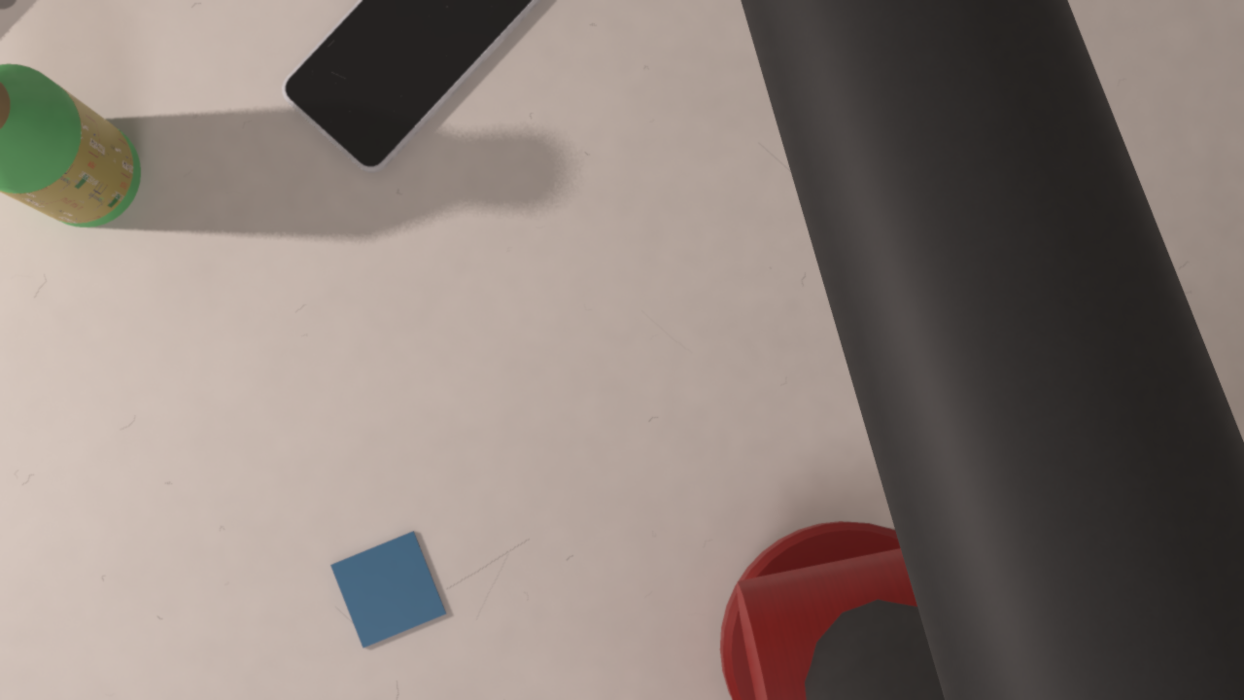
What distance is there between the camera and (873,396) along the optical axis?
38.0 cm

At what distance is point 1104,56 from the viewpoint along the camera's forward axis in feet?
3.060

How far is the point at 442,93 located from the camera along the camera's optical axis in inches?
36.34

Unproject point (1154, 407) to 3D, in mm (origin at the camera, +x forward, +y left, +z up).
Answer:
(347, -104, -11)

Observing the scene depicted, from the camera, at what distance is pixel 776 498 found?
91.3 centimetres

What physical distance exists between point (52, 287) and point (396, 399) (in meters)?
0.189

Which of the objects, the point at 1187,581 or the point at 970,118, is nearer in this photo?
the point at 1187,581

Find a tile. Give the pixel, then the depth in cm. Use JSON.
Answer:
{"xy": [388, 589], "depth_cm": 90.6}

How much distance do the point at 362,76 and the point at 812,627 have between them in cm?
37.8

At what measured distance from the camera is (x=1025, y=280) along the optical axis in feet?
1.178

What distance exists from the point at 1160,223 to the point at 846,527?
0.235 m

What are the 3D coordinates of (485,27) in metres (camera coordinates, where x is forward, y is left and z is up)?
(0.926, 0.072, 0.169)

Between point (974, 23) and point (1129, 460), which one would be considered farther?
point (974, 23)

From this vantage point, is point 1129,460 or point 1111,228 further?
point 1111,228

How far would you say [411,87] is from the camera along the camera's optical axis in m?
0.923

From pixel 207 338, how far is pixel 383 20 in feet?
0.623

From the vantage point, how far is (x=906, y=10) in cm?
39.1

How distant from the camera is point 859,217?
0.386 metres
